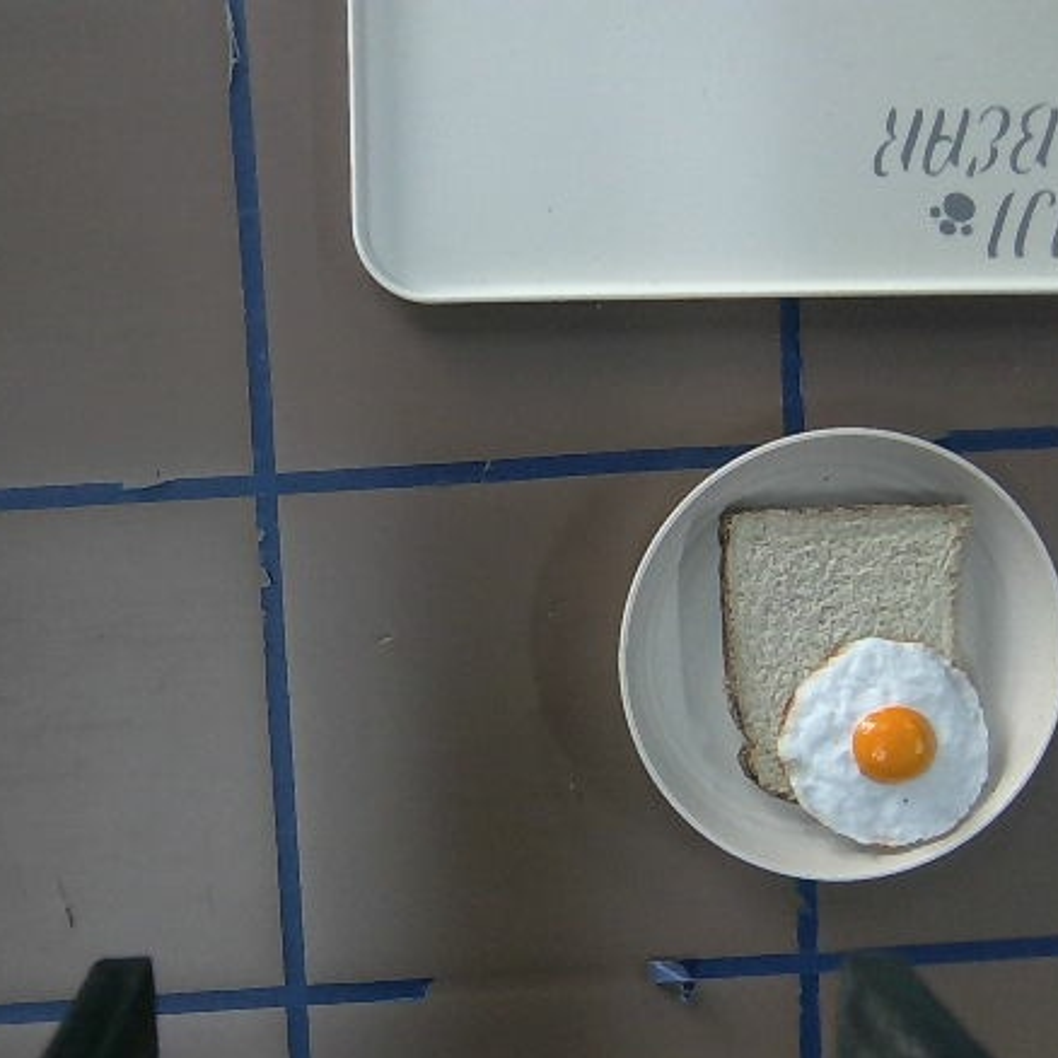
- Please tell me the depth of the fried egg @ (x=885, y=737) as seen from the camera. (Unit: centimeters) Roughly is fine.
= 49
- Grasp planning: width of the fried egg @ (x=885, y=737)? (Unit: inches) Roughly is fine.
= 4
